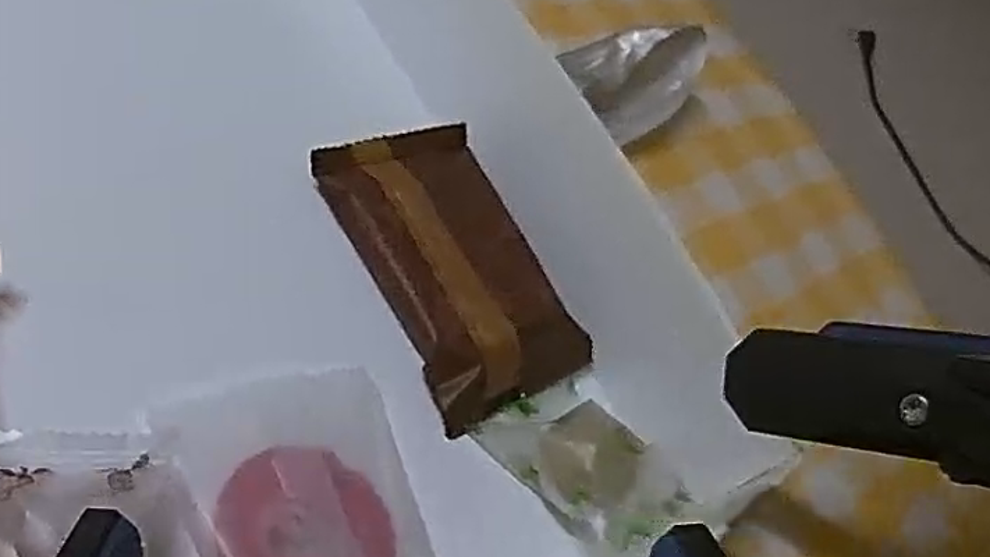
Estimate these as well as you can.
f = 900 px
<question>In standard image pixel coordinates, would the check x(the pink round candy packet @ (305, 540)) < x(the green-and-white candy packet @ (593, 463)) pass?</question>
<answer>Yes</answer>
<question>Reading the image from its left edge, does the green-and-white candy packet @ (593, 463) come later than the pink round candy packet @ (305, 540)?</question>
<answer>Yes</answer>
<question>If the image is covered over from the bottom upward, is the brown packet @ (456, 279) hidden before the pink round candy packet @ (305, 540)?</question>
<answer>No</answer>
